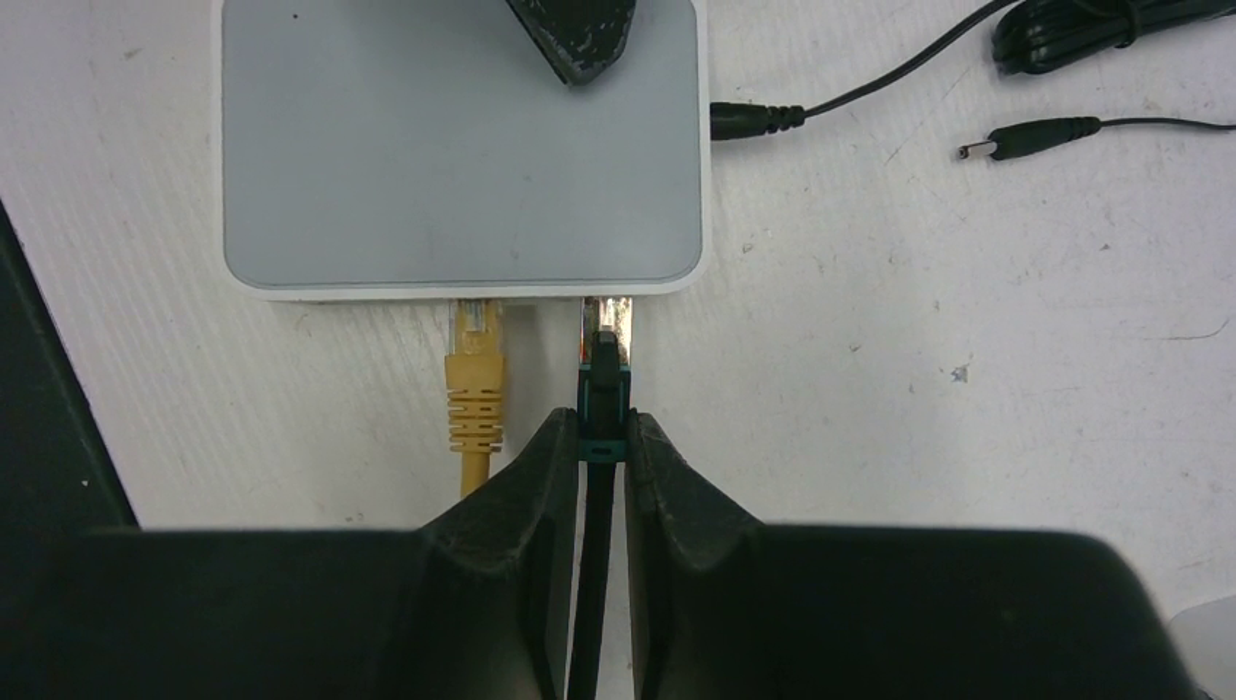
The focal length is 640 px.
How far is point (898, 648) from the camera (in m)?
0.030
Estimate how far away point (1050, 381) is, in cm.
17.4
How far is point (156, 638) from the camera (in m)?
0.030
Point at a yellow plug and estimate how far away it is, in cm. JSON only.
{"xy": [474, 360], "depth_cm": 13.7}
